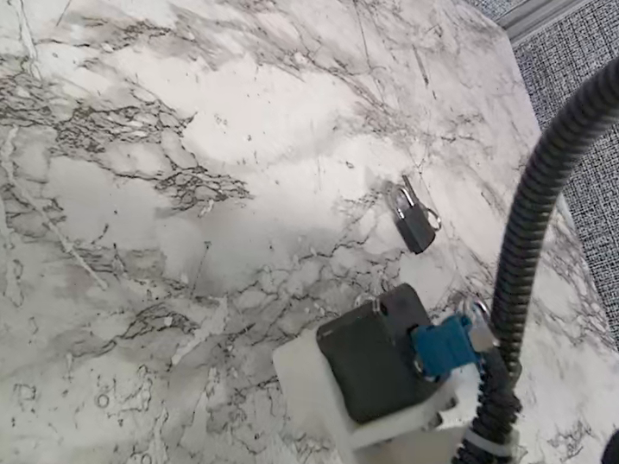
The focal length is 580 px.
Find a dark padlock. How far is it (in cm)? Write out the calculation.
Location: (413, 217)
Edges: (390, 190), (431, 243)
Size in pixels = √((431 - 390)² + (243 - 190)²) = 67 px
Physical size ≈ 5.0 cm
Distance from the camera = focal length · physical size / size in pixels = 580 · 5.0 / 67 = 43.3 cm
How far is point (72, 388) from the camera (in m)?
0.24
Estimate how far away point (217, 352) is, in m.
0.29
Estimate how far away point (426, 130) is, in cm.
54.4
